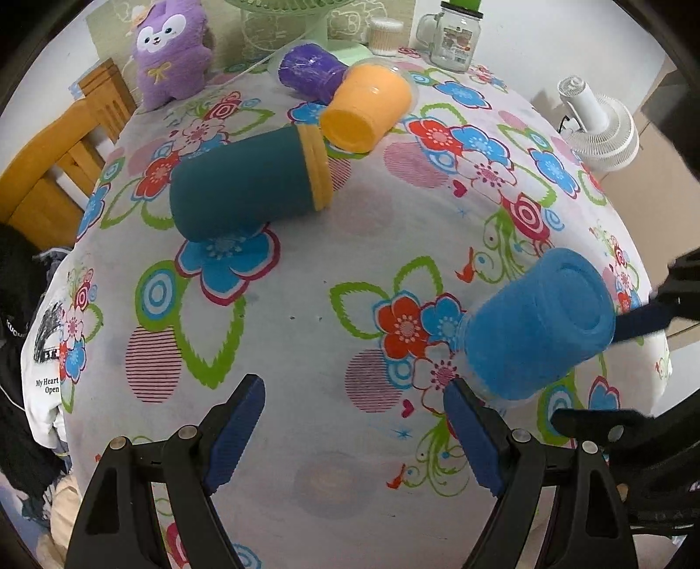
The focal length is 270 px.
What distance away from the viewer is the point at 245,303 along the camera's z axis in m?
0.168

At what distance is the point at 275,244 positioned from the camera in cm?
18.3

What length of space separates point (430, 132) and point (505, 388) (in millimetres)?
254

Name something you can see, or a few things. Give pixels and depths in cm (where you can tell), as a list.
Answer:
- wooden chair (57, 148)
- white fan (600, 122)
- purple plush toy (171, 47)
- purple cup (310, 72)
- orange cup (367, 109): 17.2 cm
- table (306, 315): 16.7 cm

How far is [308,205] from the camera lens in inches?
6.46

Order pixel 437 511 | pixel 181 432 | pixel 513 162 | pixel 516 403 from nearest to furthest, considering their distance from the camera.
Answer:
pixel 181 432
pixel 437 511
pixel 516 403
pixel 513 162

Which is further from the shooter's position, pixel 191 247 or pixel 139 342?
pixel 191 247

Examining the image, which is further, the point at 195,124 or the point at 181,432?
the point at 195,124

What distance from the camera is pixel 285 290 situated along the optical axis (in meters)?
0.172

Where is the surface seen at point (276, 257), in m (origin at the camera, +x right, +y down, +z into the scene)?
(-0.053, -0.033, 0.179)

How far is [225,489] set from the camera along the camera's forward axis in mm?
127

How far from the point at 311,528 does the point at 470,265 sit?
211mm

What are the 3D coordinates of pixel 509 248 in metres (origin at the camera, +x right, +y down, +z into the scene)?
(0.129, -0.046, 0.190)

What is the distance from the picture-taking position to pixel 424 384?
0.155m

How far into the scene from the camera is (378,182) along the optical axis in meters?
0.205

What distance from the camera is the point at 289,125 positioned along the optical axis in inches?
9.10

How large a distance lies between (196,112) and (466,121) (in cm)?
35.5

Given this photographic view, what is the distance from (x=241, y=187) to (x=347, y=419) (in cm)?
15.3
